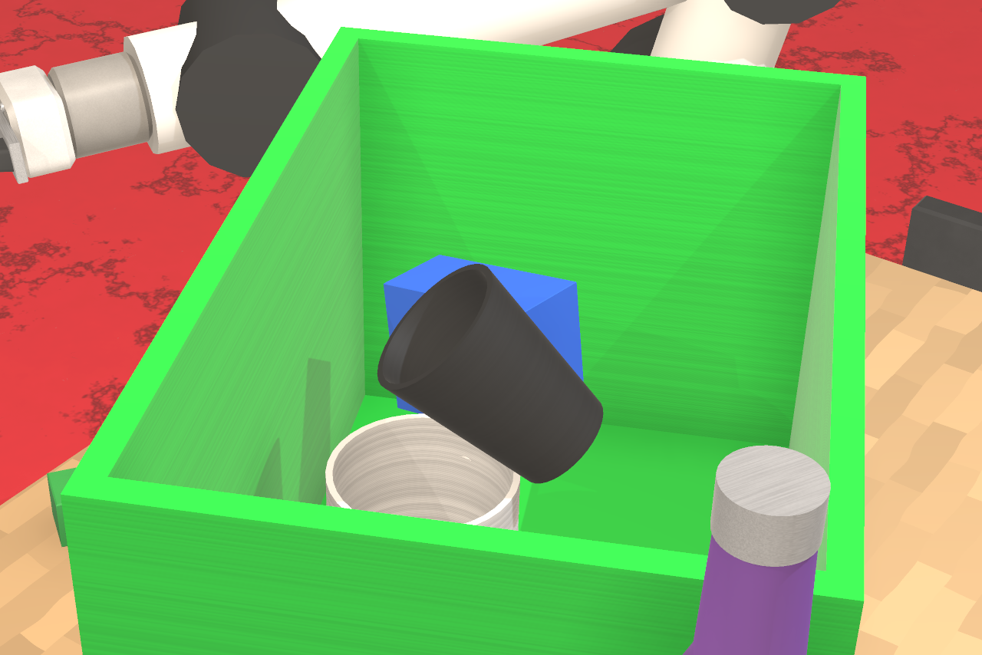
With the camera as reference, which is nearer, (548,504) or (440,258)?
(440,258)

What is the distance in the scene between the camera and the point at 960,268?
2203 millimetres

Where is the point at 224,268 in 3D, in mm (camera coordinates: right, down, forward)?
(-105, -23, 709)

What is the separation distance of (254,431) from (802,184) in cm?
30.3

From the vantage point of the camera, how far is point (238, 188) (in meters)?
2.862

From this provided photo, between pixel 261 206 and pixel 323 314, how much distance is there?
0.469ft

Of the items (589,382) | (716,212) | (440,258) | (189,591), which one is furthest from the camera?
(589,382)

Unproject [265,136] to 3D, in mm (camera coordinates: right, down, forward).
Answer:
(-132, -111, 1053)

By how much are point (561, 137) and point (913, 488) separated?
26.7cm

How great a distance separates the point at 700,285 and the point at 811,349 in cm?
10.0

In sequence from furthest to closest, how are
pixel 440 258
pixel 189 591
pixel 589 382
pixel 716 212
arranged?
pixel 589 382 > pixel 716 212 > pixel 440 258 > pixel 189 591

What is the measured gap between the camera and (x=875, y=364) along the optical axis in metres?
1.054

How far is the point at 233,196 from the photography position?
9.315 ft

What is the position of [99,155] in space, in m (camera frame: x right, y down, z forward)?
(-0.639, -0.281, 2.943)

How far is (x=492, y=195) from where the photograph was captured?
927 mm

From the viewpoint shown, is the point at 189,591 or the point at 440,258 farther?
the point at 440,258

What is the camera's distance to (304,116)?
2.691ft

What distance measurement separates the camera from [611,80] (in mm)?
880

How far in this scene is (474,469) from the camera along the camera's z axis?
811mm

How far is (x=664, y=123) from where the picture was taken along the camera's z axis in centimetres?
88.8

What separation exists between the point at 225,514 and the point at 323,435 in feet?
1.094

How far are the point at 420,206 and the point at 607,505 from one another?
0.600ft
